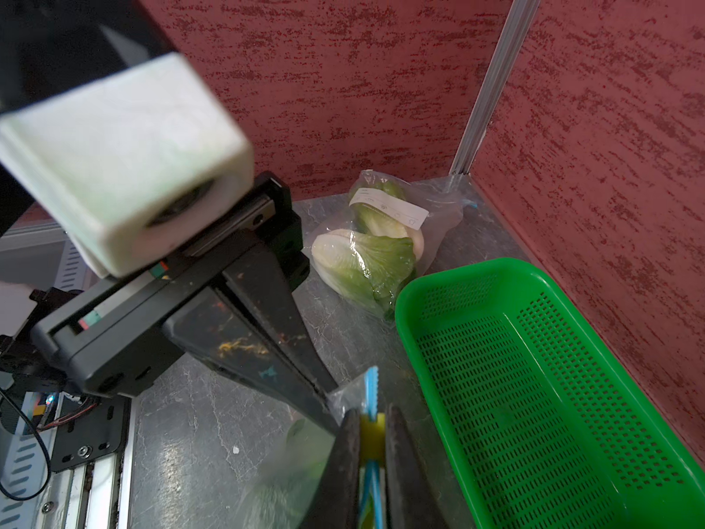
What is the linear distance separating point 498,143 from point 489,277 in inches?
14.45

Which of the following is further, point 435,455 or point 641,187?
point 641,187

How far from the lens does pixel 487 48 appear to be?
0.578 metres

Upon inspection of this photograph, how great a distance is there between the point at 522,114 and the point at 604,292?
35.9cm

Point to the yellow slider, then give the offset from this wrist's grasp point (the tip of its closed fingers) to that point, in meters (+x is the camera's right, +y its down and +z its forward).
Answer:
(372,435), offset (0.001, -0.003, -0.009)

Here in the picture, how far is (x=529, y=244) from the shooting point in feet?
2.099

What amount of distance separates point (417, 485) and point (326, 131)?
61.9 cm

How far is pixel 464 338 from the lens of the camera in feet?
1.589

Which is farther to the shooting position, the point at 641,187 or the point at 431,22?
the point at 431,22

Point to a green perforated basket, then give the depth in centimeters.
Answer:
(544,389), 44.5 centimeters

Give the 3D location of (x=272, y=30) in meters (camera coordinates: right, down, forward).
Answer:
(-0.121, -0.332, 0.452)

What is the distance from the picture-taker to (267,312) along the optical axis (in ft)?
0.383

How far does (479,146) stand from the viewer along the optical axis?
729mm

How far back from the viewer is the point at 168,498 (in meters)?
0.356

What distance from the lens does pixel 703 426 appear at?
0.410 m

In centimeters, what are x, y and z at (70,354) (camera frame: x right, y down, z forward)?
(-8.9, 2.6, 9.9)

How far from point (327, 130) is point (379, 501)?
2.013 feet

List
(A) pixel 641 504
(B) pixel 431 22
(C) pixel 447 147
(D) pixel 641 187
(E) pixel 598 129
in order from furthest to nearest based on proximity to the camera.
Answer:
(C) pixel 447 147 → (B) pixel 431 22 → (E) pixel 598 129 → (D) pixel 641 187 → (A) pixel 641 504

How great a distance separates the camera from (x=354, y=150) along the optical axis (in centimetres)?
66.0
